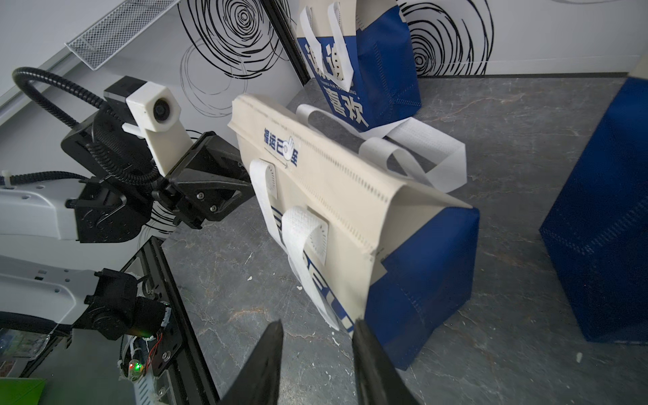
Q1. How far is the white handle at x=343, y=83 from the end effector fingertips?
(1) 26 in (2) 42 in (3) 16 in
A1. (3)

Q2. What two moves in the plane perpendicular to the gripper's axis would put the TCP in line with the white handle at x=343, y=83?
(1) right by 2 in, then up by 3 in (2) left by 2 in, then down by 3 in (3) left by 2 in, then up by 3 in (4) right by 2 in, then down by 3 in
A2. (1)

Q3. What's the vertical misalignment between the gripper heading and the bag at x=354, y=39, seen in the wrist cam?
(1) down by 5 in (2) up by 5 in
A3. (2)

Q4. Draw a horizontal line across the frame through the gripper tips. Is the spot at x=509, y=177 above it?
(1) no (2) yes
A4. (2)

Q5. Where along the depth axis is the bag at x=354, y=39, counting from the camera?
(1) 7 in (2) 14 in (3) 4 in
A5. (2)

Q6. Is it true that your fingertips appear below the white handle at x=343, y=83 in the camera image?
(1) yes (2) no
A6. (1)

